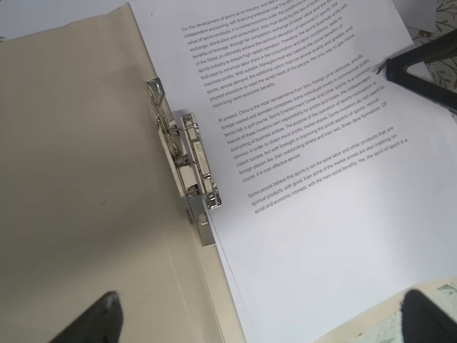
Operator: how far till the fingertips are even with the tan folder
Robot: roughly 11.2 cm
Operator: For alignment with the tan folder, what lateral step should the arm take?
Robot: 18.0 cm left
